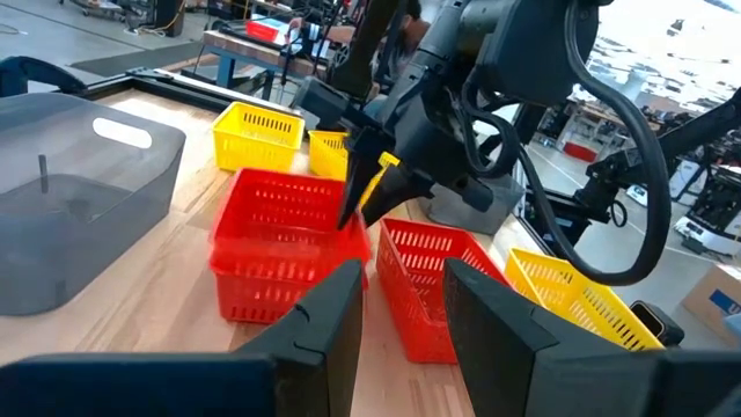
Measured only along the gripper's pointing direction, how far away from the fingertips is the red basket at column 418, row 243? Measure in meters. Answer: 0.284 meters
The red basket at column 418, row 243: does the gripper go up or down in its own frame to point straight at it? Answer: down
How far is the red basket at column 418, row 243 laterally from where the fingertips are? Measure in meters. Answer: 0.039 meters right
